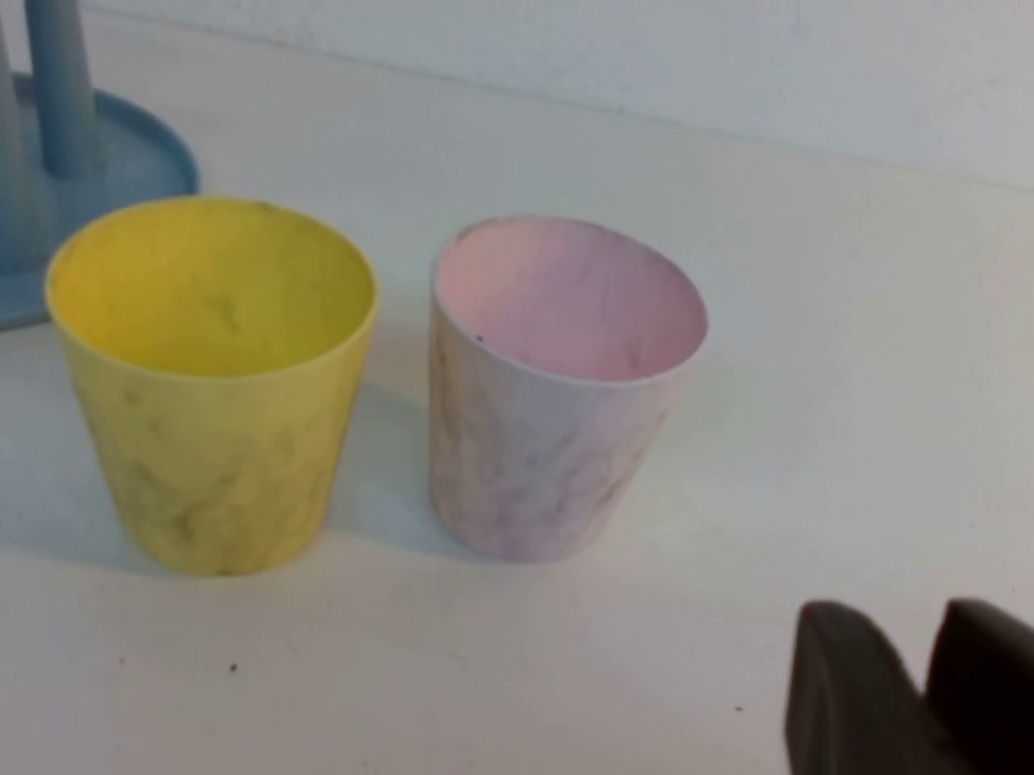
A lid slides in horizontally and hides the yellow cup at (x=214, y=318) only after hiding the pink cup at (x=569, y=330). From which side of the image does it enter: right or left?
right
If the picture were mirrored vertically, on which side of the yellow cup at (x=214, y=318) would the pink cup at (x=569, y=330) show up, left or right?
right
